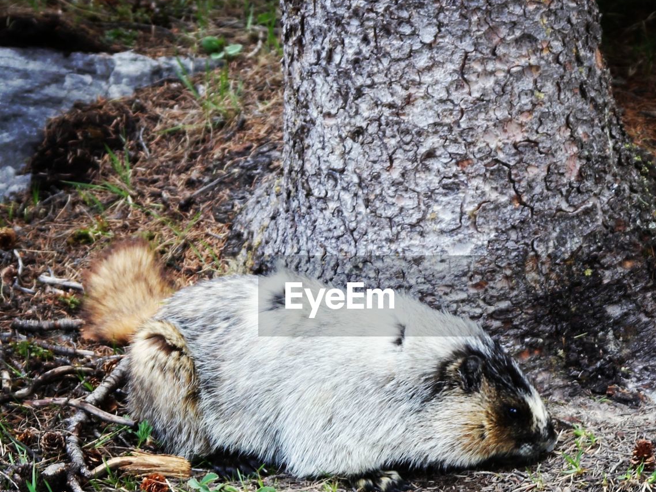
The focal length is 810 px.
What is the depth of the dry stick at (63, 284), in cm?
514.1
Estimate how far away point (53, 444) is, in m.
3.965
